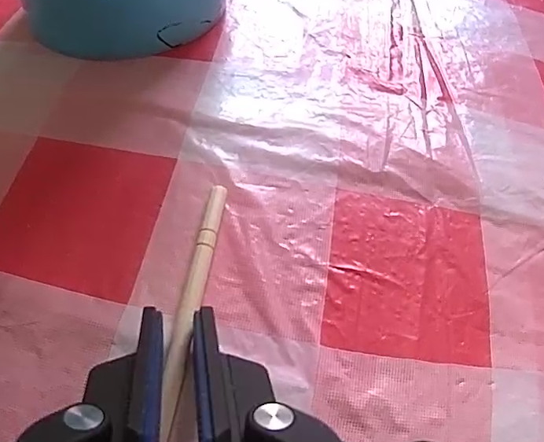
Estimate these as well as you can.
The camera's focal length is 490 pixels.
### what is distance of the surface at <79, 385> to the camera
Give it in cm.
11.6 centimetres from the camera.

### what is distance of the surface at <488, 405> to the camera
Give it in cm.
Approximately 12.4 centimetres.

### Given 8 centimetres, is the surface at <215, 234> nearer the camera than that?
No.

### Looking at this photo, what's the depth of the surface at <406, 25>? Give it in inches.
That's 8.9 inches.

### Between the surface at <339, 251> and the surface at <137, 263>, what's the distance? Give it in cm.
My estimate is 6.1 centimetres.

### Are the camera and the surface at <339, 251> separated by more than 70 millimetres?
Yes.

